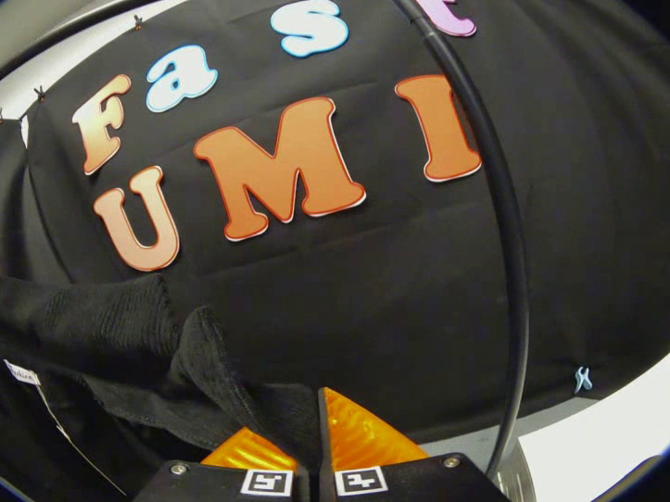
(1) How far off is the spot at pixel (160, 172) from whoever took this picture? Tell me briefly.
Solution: It's roughly 71.9 centimetres from the lens.
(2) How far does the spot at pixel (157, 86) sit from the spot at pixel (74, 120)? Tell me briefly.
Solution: Estimated: 42.4 centimetres.
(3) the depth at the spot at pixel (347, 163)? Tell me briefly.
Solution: Depth: 70.5 centimetres.
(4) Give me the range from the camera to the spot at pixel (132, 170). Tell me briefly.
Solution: It's 72.5 centimetres away.
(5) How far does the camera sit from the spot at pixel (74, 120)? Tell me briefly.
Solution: Depth: 67.1 centimetres.
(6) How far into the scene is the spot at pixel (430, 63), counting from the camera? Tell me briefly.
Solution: Roughly 63.0 centimetres.
